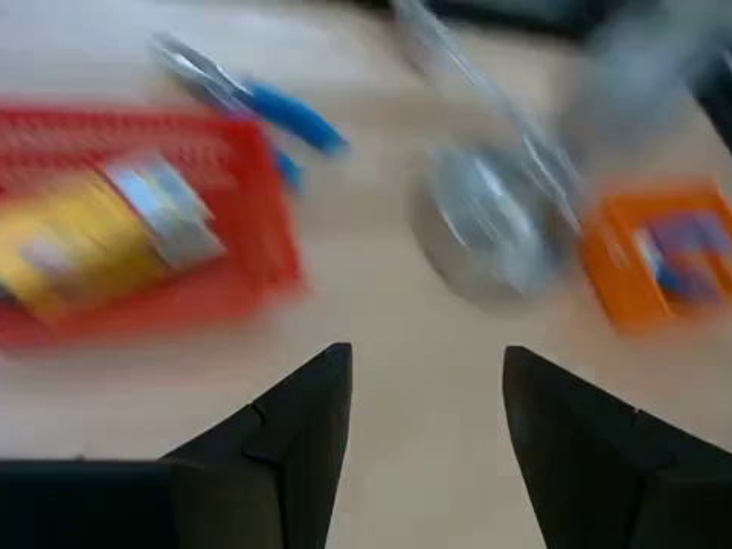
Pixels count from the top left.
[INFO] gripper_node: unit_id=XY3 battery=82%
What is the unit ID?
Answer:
XY3
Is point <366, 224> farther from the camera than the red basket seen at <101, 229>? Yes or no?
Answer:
Yes
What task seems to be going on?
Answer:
A gripper seems to be moving over a table of assorted items, perhaps to pick one up.
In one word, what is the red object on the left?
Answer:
Basket
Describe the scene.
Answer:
A blurry view shows two dark gripper fingers over a pale tabletop. A red basket holding a yellow item is on the left, with a blue-handled tool behind it. A round metallic object and an orange item are on the right.
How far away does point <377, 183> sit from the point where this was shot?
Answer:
About 36.7cm
